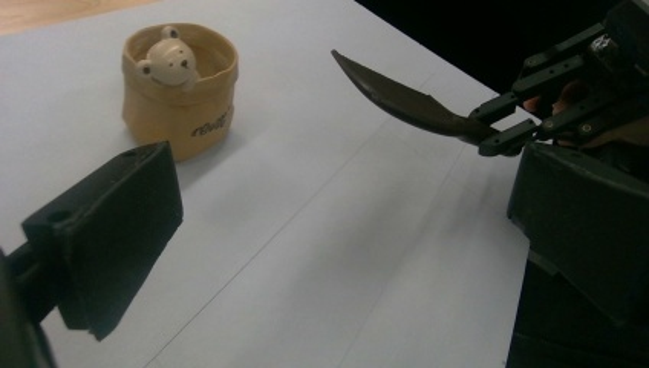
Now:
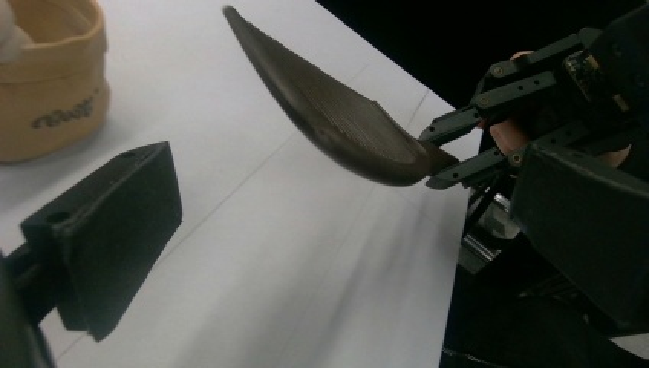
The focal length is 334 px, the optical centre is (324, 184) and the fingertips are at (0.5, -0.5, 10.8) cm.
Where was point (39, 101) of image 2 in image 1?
[198, 117]
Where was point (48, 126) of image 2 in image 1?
[200, 135]
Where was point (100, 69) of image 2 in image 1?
[232, 93]
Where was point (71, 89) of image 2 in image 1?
[216, 108]
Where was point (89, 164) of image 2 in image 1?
[220, 163]
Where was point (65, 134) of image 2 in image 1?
[208, 140]
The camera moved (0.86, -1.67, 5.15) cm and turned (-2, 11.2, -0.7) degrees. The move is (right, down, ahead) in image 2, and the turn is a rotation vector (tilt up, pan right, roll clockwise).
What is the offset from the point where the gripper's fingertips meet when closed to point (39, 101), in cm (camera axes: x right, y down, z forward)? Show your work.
Match in image 1: (198, 117)
Lens distortion: small
Without the rotation = (198, 117) rotated by (2, -11.2, 0.7) degrees = (116, 95)
Disparity in x = 116 - 39 = 77 px
Pixels from centre = 116 - 324 = -208 px
Depth = (focal length · move right - pixels from centre · move ahead) / disparity = (334 · 0.86 - (-208) · 5.15) / 77 = (287.24 - (-1071.2)) / 77 = 1358.44 / 77 = 17.6 cm
Right of the camera ≈ -15.2 cm
Down from the camera ≈ -4.4 cm
From the fingertips = (right, down, depth) - fingertips = (-15.2, -4.4, 17.6) - (0.5, -0.5, 10.8) = (-15.7, -3.9, 6.8) cm
Between the fingers? no
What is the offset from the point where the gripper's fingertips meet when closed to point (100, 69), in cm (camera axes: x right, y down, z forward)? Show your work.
Match in image 1: (232, 93)
Lens distortion: small
Without the rotation = (232, 93) rotated by (2, -11.2, 0.7) degrees = (157, 71)
Disparity in x = 157 - 100 = 57 px
Pixels from centre = 157 - 324 = -167 px
Depth = (focal length · move right - pixels from centre · move ahead) / disparity = (334 · 0.86 - (-167) · 5.15) / 57 = (287.24 - (-860.05)) / 57 = 1147.29 / 57 = 20.1 cm
Right of the camera ≈ -13.7 cm
Down from the camera ≈ -7.0 cm
From the fingertips = (right, down, depth) - fingertips = (-13.7, -7.0, 20.1) - (0.5, -0.5, 10.8) = (-14.2, -6.5, 9.3) cm
Between the fingers? no
